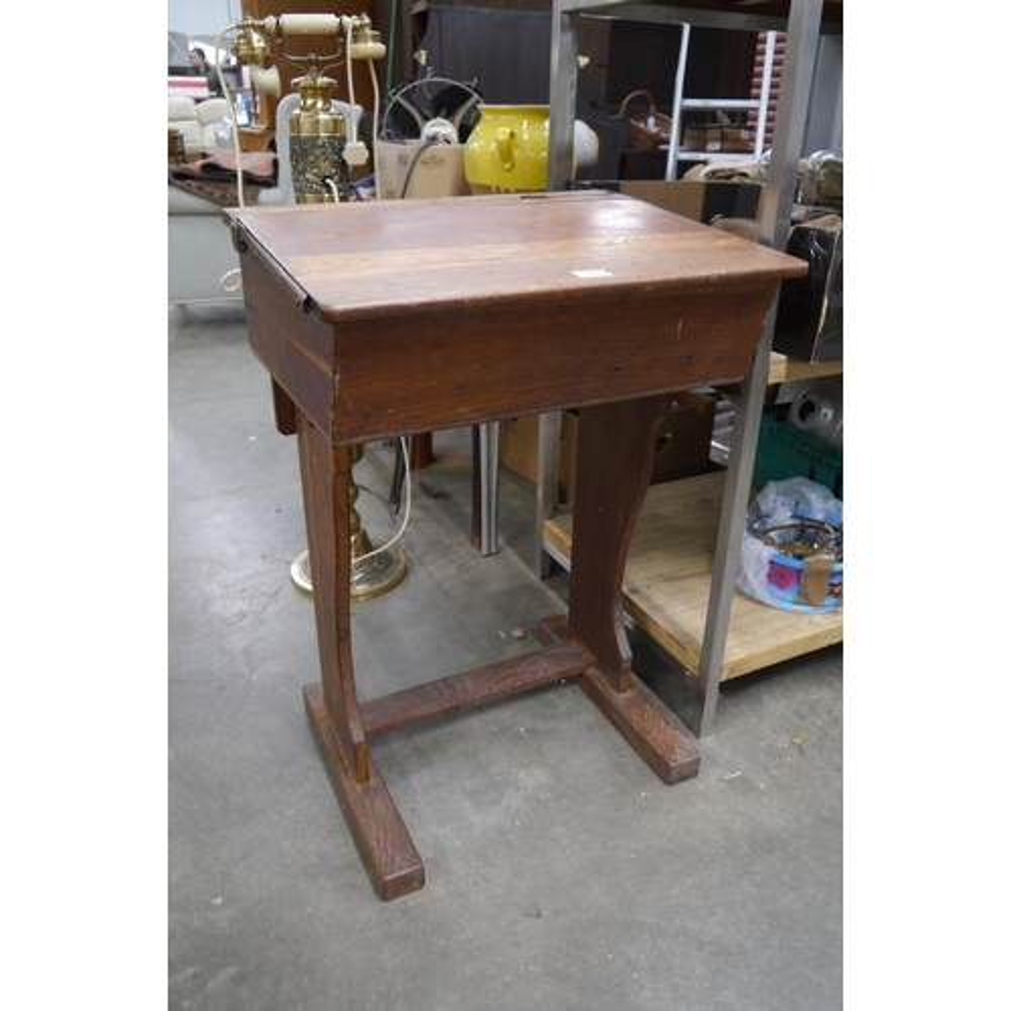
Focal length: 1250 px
the plastic crate seen at (795, 455) camera distance	2.40 m.
